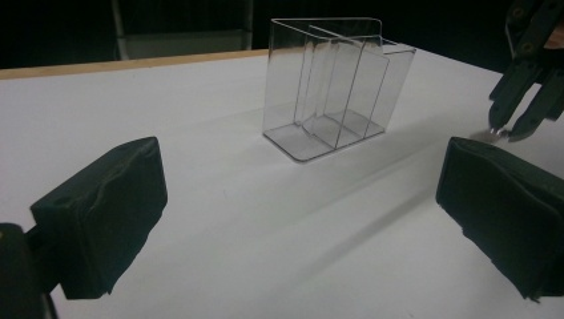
Q: How far is the spot at pixel [452, 122] from the spot at pixel [470, 103]? I need it in inches.
A: approximately 3.9 inches
Q: Which is the more faraway one, the spot at pixel [470, 103] or the spot at pixel [129, 129]?
A: the spot at pixel [470, 103]
Q: Which of the spot at pixel [350, 182] and the spot at pixel [556, 170] is at the greater distance from the camera?
A: the spot at pixel [556, 170]
Q: Which of these two is further from the camera: the spot at pixel [103, 186], the spot at pixel [298, 283]?
A: the spot at pixel [298, 283]
Q: Please compute the straight-line distance between the spot at pixel [129, 129] and the spot at pixel [350, 182]. I need it in inches.
A: approximately 7.9 inches
Q: At what distance from the camera does the spot at pixel [452, 122] appear? I need it in inches.
A: approximately 13.9 inches
Q: Length of the straight line joining the spot at pixel [298, 283] and the spot at pixel [556, 170]? I need it in inches.
A: approximately 11.9 inches
